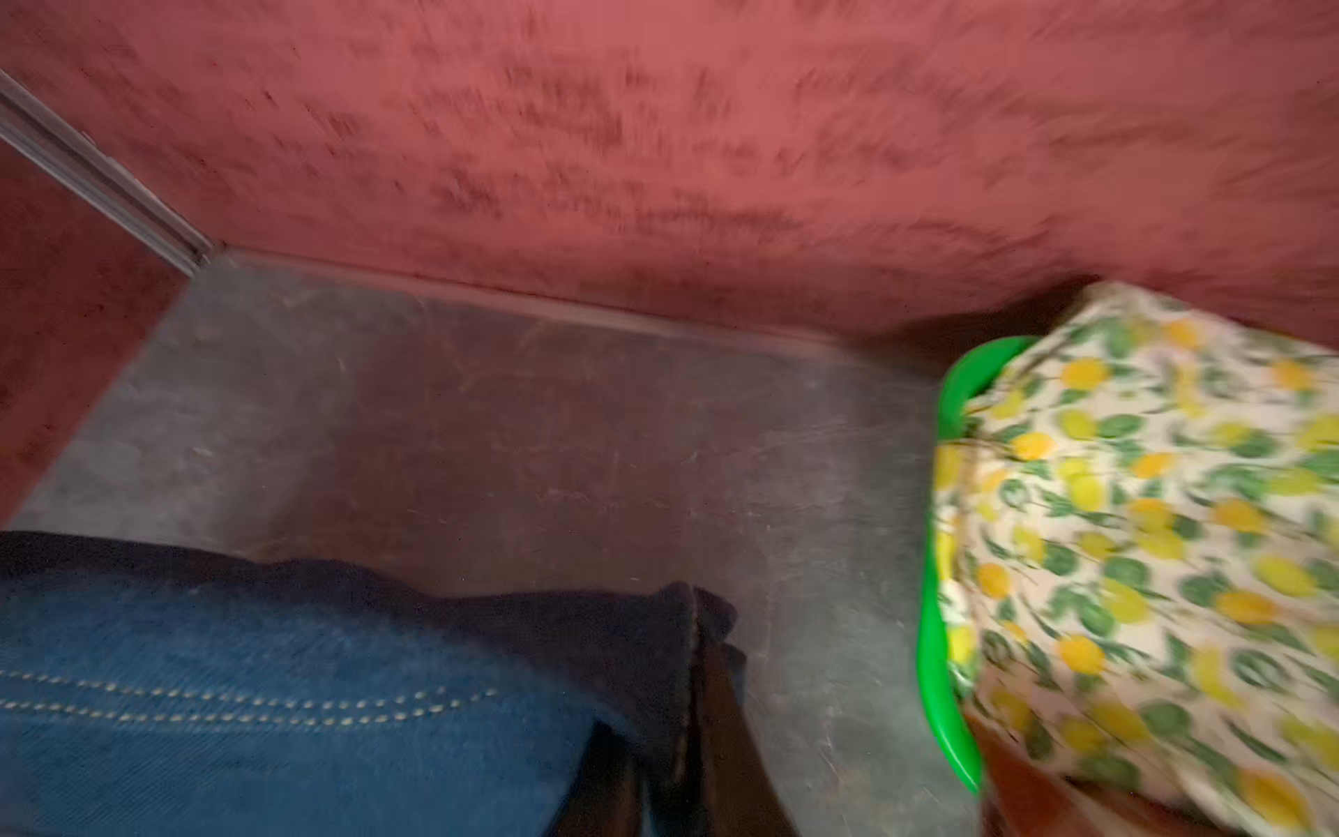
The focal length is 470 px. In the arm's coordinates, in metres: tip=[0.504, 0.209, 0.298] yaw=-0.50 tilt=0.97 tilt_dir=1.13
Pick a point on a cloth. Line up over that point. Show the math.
Cloth: at (1137, 492)
Going straight down, the gripper lands at: (693, 680)
Error right in the image ≈ 0.295 m
Error up in the image ≈ 0.097 m
Image right, in the arm's axes = (cos(yaw), sin(yaw)) = (cos(-0.50), sin(-0.50)) = (0.878, -0.479)
Image up, in the arm's axes = (-sin(yaw), cos(yaw)) = (0.479, 0.878)
Move = error right × image right + error up × image up = 0.295 × (0.878, -0.479) + 0.097 × (0.479, 0.878) = (0.305, -0.056) m
New position = tip + move = (0.504, 0.209) + (0.305, -0.056) = (0.809, 0.153) m
Distance to move = √(0.305² + (-0.056)²) = 0.310 m
Lined up before moving (within 0.02 m)? 0.310 ≥ 0.02, so no
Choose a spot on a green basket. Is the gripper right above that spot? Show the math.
Green basket: at (983, 361)
Going straight down, the gripper lands at: (693, 680)
Error right in the image ≈ 0.207 m
Error up in the image ≈ 0.176 m
Image right, in the arm's axes = (cos(yaw), sin(yaw)) = (cos(-0.50), sin(-0.50)) = (0.878, -0.479)
Image up, in the arm's axes = (-sin(yaw), cos(yaw)) = (0.479, 0.878)
Move = error right × image right + error up × image up = 0.207 × (0.878, -0.479) + 0.176 × (0.479, 0.878) = (0.266, 0.055) m
New position = tip + move = (0.504, 0.209) + (0.266, 0.055) = (0.770, 0.264) m
Distance to move = √(0.266² + 0.055²) = 0.272 m
Lined up (within 0.02 m)? 0.272 ≥ 0.02, so no
